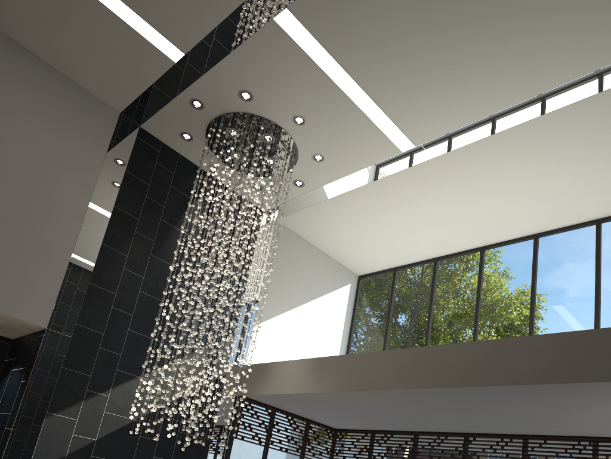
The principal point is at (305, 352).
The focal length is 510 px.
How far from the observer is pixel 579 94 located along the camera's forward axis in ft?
17.7

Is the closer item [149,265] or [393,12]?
[393,12]

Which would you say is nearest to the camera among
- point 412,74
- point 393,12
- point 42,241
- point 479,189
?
point 393,12

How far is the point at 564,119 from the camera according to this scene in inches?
227

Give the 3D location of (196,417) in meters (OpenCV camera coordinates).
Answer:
(-1.31, 0.77, 6.20)

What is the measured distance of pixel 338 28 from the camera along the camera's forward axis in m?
5.18

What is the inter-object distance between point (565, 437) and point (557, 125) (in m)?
3.79

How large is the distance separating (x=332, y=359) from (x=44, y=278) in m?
3.65

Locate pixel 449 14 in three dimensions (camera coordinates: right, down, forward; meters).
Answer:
(1.35, -3.18, 4.84)

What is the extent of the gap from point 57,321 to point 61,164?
6.45 feet

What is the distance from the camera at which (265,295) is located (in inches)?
265

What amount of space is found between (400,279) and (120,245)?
199 inches

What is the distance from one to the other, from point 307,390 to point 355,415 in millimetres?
1256

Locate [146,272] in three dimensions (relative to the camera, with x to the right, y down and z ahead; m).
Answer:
(-2.18, -1.10, 7.05)

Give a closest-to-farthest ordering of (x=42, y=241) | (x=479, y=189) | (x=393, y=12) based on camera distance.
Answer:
(x=393, y=12), (x=42, y=241), (x=479, y=189)

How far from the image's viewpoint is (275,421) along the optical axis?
8358 mm

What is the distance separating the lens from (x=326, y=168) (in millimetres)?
7324

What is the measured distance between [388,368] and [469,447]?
2.29m

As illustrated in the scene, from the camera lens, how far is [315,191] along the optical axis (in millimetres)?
7892

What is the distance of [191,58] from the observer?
587 cm

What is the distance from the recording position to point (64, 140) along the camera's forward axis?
21.0ft

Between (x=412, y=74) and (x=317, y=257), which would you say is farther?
(x=317, y=257)

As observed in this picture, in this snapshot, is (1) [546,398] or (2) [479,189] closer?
(1) [546,398]
